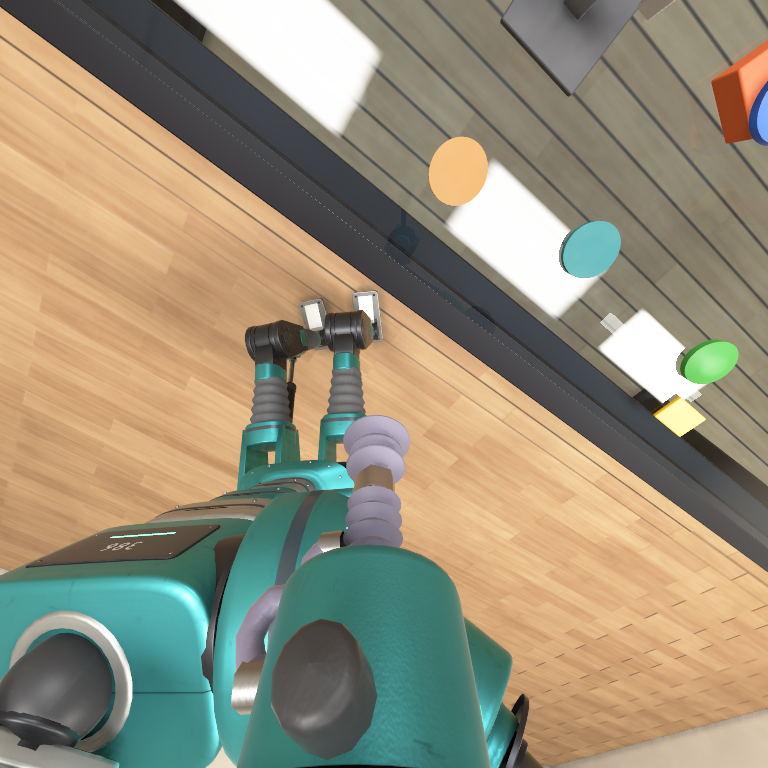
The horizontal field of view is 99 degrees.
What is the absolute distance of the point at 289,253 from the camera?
114.8 cm

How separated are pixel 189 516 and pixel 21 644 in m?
0.15

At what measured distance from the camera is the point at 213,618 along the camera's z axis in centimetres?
23.0

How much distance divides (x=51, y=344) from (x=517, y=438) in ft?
6.67

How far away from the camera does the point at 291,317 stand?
1.26 metres

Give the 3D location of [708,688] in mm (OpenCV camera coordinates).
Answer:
(2460, 2308, 2489)

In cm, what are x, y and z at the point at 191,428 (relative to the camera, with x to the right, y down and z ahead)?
(-90.7, 21.0, 154.7)

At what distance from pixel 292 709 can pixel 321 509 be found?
0.727 ft

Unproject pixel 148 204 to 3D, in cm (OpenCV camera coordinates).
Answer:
(-78.7, -60.0, 109.7)

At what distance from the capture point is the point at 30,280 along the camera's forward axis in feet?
4.08

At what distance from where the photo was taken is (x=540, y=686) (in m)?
2.62

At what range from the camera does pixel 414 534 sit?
5.982ft

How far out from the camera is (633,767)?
3004 mm

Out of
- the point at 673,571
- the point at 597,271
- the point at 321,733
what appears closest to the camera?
the point at 321,733

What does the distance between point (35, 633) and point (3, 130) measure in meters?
1.55

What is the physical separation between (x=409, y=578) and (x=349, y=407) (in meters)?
0.66

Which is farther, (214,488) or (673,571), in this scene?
(673,571)

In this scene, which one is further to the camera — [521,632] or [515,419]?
[521,632]

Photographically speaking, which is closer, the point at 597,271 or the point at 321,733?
the point at 321,733

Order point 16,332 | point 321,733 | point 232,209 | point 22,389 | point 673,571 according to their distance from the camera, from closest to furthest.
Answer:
point 321,733, point 232,209, point 16,332, point 22,389, point 673,571

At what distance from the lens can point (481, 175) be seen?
339mm

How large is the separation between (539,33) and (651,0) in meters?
0.09

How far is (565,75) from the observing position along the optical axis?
0.976 ft
